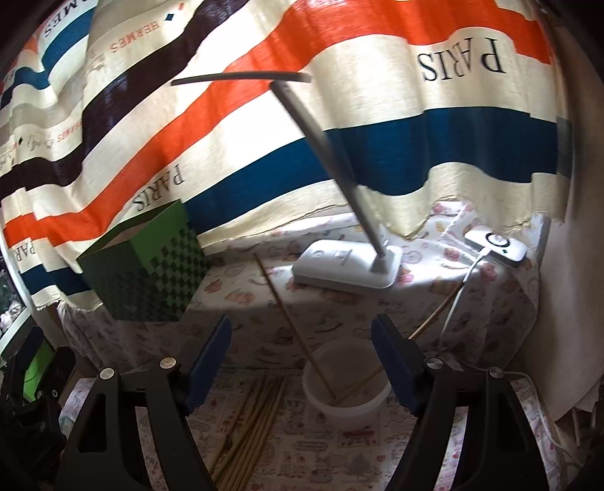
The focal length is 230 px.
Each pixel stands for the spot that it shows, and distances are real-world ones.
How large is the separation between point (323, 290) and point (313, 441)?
0.20m

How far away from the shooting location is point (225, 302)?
0.29m

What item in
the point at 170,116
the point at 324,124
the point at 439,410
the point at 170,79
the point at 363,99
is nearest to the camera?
the point at 439,410

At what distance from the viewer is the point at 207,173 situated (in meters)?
0.32

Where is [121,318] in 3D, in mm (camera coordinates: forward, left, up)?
(297, 310, -110)

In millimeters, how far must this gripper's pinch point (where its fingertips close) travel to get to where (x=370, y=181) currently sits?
145

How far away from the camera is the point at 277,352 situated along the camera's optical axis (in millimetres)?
323

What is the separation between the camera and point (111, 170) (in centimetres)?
25.0

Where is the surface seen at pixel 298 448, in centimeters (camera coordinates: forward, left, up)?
(22.2, 0.5, -25.0)

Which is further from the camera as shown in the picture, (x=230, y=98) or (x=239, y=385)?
(x=239, y=385)

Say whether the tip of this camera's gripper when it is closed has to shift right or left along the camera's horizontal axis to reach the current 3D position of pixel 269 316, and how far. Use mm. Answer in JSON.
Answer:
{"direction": "left", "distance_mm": 42}

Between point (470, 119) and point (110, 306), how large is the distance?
55.2 cm

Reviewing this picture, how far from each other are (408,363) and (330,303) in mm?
195

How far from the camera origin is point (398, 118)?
15.1 centimetres

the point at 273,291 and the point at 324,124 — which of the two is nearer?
the point at 324,124

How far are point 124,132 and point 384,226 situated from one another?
381mm

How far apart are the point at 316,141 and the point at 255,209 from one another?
0.529 ft

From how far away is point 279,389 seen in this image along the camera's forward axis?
312 mm

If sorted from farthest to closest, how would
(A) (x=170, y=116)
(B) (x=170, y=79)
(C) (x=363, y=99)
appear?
1. (A) (x=170, y=116)
2. (B) (x=170, y=79)
3. (C) (x=363, y=99)

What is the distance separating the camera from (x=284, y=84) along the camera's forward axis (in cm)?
18.9

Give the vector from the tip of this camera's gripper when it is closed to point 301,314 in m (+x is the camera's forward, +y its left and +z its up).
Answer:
(0.148, 0.002, -0.036)

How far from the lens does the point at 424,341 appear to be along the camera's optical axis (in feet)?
0.96

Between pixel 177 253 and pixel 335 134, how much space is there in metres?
0.26

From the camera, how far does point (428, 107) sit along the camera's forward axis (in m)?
0.18

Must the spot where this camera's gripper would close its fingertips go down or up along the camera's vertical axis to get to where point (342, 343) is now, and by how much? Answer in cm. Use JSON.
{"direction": "down", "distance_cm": 6.9}

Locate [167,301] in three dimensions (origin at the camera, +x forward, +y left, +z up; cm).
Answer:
(26.0, 17.5, -6.1)
